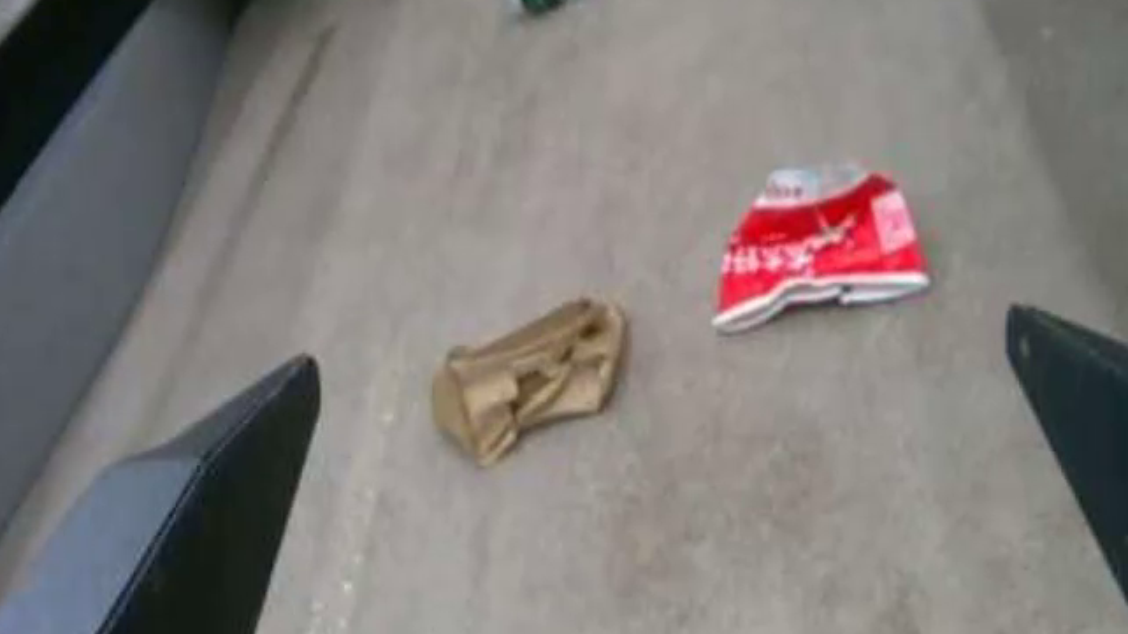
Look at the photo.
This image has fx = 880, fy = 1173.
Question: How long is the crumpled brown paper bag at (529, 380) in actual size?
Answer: about 18.0 centimeters

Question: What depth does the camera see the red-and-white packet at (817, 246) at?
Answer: about 69.4 centimeters

